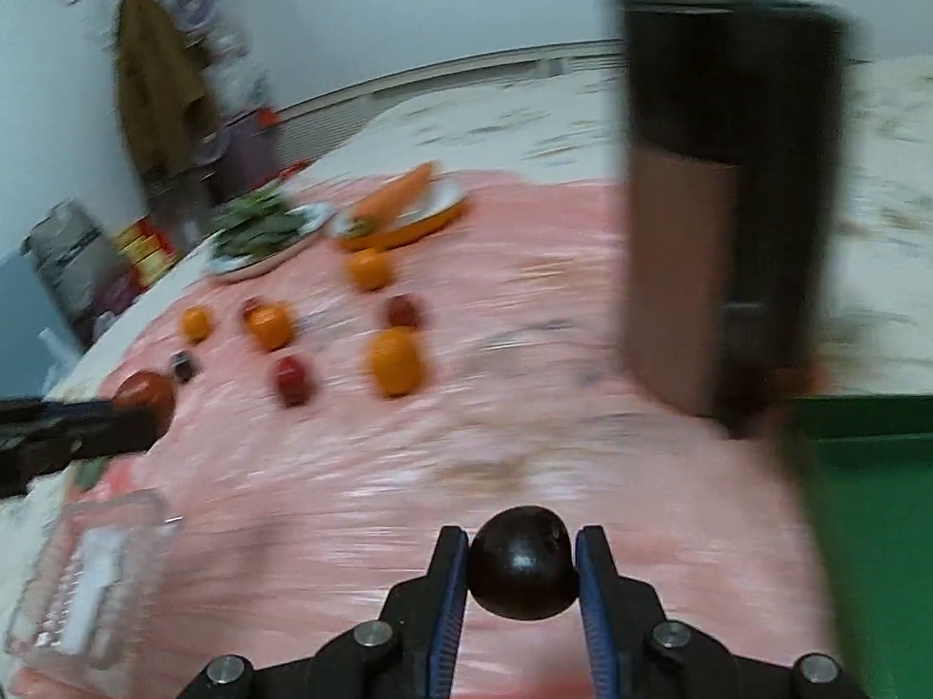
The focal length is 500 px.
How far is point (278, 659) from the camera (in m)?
0.185
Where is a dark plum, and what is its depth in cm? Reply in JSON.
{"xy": [523, 572], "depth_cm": 11.3}
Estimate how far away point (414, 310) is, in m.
0.365
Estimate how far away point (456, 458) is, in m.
0.269
